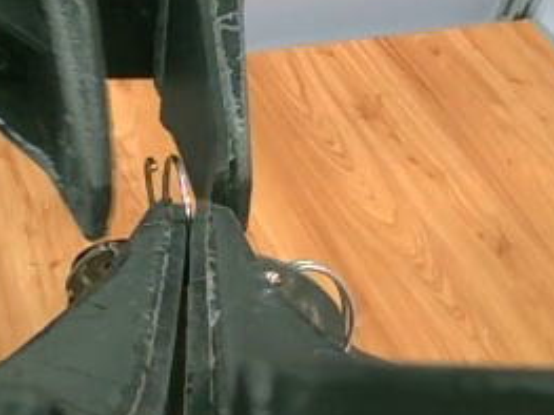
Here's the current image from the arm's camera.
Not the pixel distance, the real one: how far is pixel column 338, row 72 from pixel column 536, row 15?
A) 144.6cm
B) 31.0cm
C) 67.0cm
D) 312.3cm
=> B
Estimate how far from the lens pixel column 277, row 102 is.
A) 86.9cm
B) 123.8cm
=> A
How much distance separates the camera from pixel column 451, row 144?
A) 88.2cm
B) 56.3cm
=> A
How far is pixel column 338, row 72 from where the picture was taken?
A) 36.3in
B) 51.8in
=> A
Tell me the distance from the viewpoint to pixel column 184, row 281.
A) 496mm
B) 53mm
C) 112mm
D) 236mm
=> C
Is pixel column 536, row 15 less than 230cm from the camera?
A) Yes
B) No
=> A
